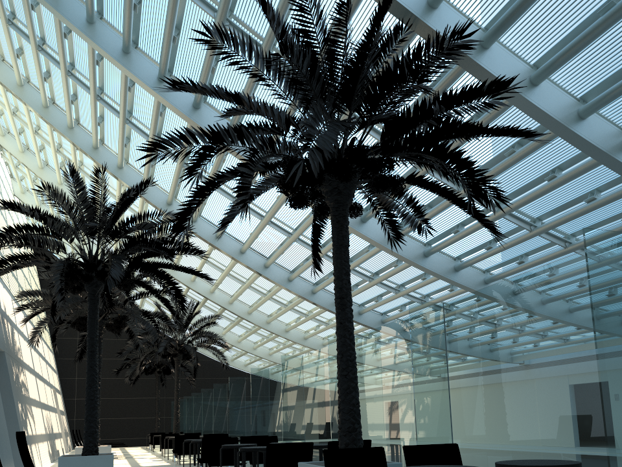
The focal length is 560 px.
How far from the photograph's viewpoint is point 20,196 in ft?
96.7

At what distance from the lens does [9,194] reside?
1049 inches

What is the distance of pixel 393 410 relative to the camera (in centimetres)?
825

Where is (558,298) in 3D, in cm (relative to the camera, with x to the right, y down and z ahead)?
(240, 62, 547)

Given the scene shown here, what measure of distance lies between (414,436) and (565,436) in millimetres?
2835

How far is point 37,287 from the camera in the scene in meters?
31.7

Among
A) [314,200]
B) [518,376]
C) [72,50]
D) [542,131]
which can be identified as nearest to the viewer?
[518,376]

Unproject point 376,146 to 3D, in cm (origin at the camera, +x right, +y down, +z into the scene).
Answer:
(88, -115, 794)

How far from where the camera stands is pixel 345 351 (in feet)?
23.6

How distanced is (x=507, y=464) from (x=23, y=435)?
7.28 meters

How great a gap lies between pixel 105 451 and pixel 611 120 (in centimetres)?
1489

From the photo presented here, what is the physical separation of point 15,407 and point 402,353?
11.0 m

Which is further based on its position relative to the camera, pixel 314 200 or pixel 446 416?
pixel 314 200

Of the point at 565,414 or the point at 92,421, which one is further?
the point at 92,421

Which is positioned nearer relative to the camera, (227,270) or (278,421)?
(278,421)

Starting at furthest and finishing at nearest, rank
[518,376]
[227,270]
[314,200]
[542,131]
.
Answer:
[227,270]
[542,131]
[314,200]
[518,376]

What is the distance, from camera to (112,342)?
34.7 meters

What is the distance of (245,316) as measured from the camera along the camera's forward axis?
25.1 m

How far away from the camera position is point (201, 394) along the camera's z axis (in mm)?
22220

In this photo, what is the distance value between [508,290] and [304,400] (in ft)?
22.9

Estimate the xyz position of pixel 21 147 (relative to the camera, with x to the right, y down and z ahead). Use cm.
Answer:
(-1175, -342, 2384)

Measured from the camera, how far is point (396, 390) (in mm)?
8226

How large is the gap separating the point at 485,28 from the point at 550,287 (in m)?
5.01
